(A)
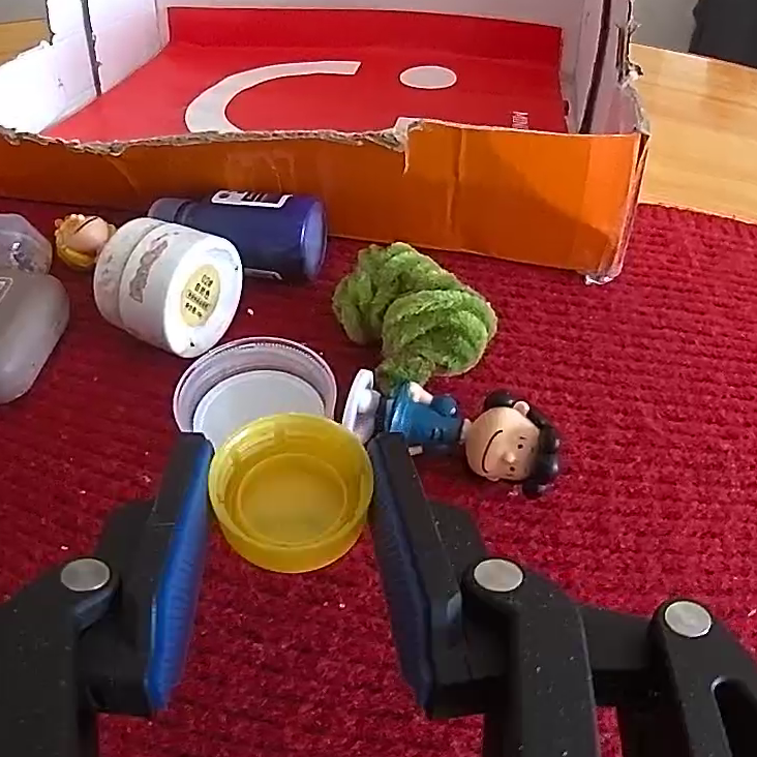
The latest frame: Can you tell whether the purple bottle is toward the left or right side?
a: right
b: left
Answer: b
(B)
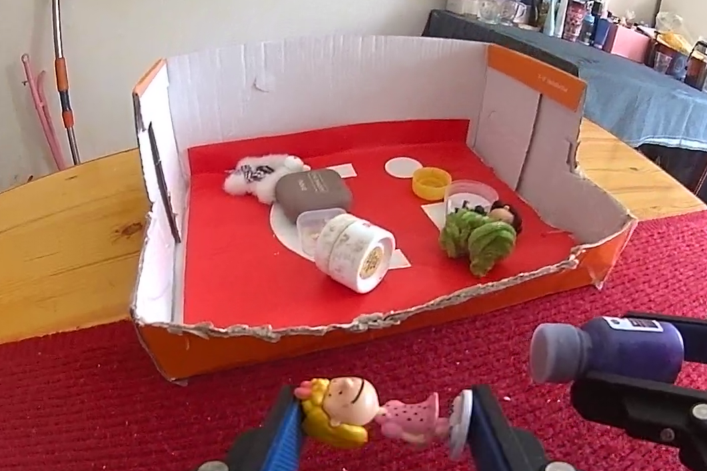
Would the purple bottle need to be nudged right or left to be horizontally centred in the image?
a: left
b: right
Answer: a
